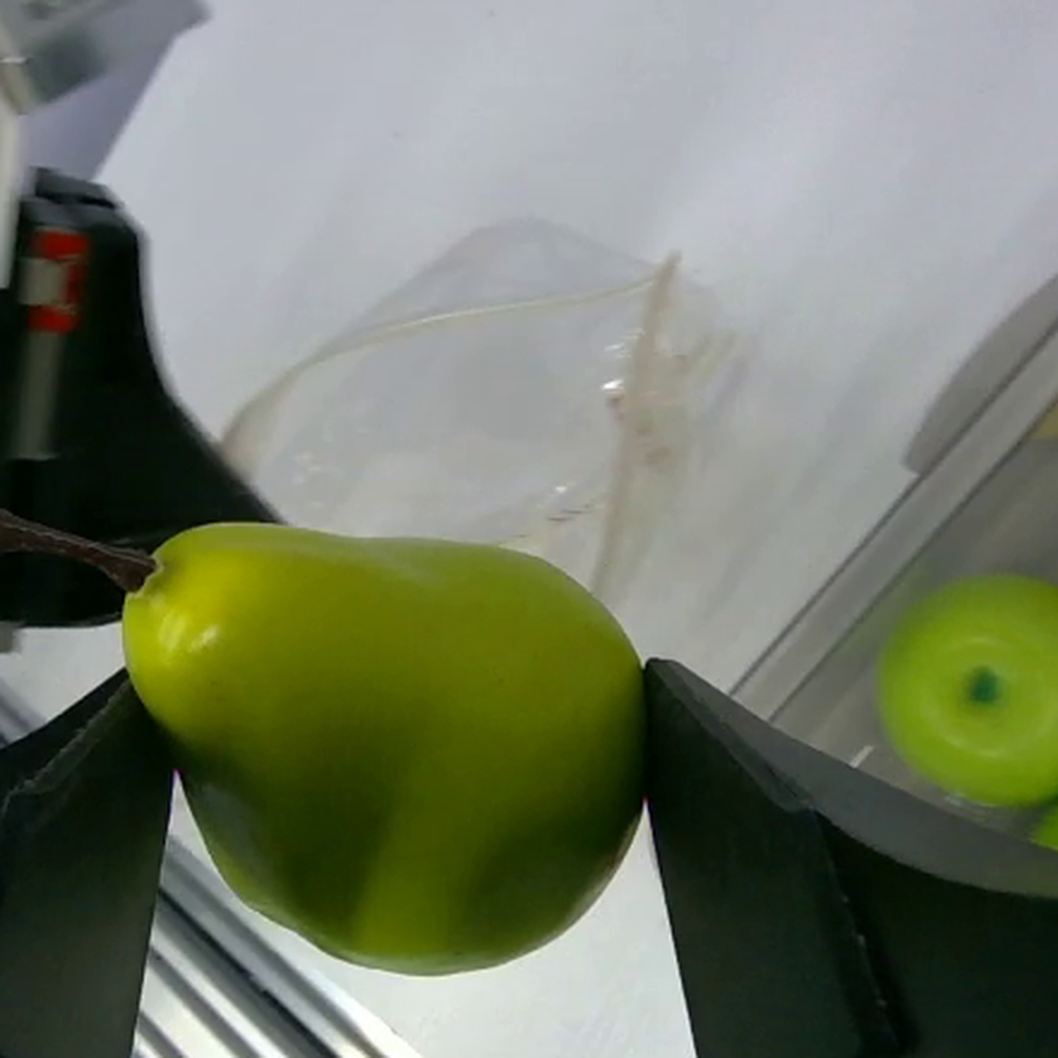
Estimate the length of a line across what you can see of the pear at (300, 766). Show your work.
Real size ≈ 5.2 cm
Edges: (285, 927), (323, 533)
Size in the image = sqrt((323 - 285)^2 + (927 - 533)^2) = 396 px
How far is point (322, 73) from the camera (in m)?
0.622
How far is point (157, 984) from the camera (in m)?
0.500
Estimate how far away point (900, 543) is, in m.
0.314
